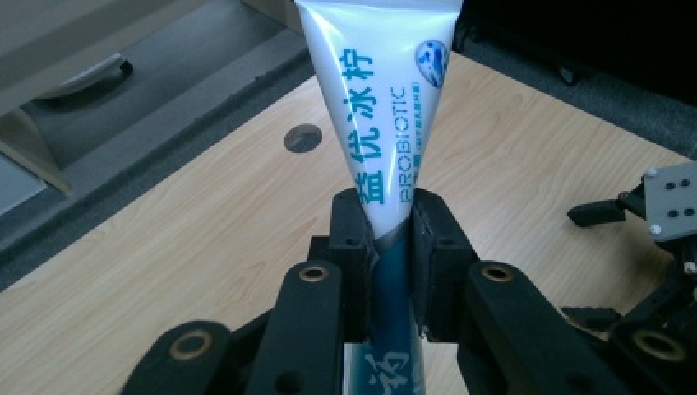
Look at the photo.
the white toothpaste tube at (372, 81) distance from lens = 8.3 cm
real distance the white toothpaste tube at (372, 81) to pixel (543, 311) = 5.8 cm
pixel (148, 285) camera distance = 37.0 cm
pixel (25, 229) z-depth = 120.0 cm
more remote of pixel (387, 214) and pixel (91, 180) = pixel (91, 180)
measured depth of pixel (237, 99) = 146.3 cm
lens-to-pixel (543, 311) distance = 6.1 cm
